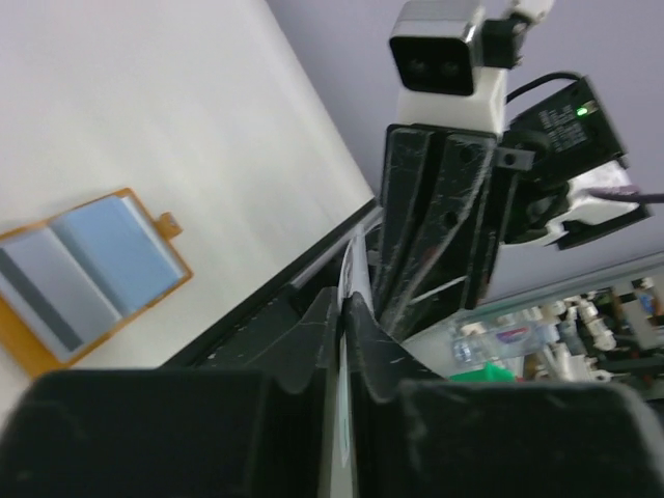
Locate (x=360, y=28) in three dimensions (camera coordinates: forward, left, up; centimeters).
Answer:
(71.9, -4.2, 39.5)

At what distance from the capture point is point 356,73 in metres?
0.755

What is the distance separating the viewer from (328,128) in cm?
73.0

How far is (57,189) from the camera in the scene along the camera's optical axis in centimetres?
33.1

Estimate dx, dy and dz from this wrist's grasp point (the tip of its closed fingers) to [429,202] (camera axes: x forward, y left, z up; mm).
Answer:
(66, -48, 44)

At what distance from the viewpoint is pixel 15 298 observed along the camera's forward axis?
0.269 metres

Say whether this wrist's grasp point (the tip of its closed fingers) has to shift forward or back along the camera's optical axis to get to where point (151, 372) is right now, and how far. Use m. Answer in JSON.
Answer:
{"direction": "back", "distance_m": 0.115}

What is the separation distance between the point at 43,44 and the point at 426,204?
385 millimetres

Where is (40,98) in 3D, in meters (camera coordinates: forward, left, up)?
(0.346, 0.256, 0.131)

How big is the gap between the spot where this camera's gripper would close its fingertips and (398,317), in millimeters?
53

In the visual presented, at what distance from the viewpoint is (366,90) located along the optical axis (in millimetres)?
761

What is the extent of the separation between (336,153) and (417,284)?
1.837ft

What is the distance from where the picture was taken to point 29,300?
0.276 m

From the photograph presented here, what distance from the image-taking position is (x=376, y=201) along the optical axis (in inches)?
30.60

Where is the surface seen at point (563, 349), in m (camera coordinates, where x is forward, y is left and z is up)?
(1.237, -0.698, -0.306)

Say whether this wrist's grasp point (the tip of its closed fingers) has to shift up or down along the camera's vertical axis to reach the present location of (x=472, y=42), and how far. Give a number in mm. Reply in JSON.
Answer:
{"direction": "up", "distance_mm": 113}

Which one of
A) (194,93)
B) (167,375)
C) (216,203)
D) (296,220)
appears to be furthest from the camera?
(296,220)

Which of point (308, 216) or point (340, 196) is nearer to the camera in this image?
point (308, 216)

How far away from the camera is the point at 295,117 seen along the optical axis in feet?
2.154

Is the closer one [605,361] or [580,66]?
[580,66]

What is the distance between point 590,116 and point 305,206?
406 millimetres

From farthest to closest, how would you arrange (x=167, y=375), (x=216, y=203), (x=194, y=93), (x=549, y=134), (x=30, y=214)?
1. (x=194, y=93)
2. (x=216, y=203)
3. (x=30, y=214)
4. (x=549, y=134)
5. (x=167, y=375)

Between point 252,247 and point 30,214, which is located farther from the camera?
point 252,247

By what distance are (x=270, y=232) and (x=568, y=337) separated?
3.636ft

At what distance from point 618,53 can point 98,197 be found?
0.707 m

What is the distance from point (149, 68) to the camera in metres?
0.452

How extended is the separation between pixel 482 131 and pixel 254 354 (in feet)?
1.046
